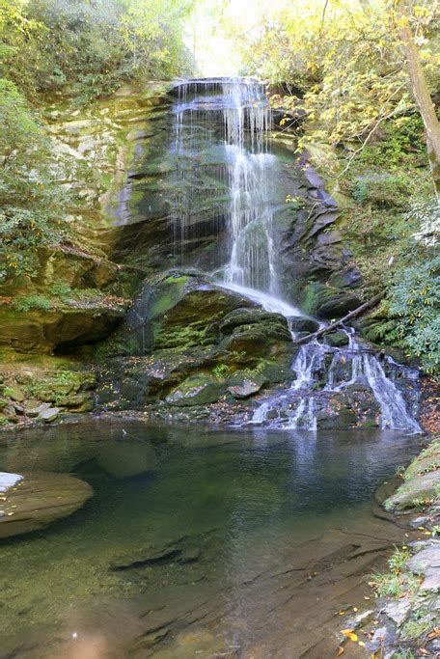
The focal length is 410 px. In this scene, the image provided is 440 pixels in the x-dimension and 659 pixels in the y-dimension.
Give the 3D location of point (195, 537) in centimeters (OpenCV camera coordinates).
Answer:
(-25, 209, 408)

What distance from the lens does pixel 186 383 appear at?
452 inches

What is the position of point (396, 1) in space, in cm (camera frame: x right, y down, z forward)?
(238, -443, 548)

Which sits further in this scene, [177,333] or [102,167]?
[102,167]

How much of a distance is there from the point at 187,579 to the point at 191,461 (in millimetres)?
3575

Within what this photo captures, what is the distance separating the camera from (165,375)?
11.5 m

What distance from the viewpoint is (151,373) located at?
1176 cm

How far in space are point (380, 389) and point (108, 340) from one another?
8674 millimetres

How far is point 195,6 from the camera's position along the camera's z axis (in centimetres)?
719

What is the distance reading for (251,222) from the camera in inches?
635

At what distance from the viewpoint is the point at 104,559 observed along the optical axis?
12.1 feet

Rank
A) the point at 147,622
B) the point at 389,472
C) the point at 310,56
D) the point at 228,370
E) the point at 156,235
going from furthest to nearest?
the point at 156,235
the point at 228,370
the point at 310,56
the point at 389,472
the point at 147,622

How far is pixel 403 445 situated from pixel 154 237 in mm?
11449

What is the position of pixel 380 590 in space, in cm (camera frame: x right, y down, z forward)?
(110, 179, 278)

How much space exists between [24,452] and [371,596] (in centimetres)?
677

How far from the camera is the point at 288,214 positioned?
16109 millimetres

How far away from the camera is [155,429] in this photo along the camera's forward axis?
9562mm

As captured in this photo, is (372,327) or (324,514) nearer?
(324,514)

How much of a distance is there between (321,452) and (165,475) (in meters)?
2.85

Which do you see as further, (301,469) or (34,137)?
(34,137)

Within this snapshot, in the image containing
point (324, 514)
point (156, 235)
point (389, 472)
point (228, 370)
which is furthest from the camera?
point (156, 235)

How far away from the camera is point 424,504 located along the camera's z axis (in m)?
4.19

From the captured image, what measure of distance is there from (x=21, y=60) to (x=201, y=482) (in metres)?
18.4
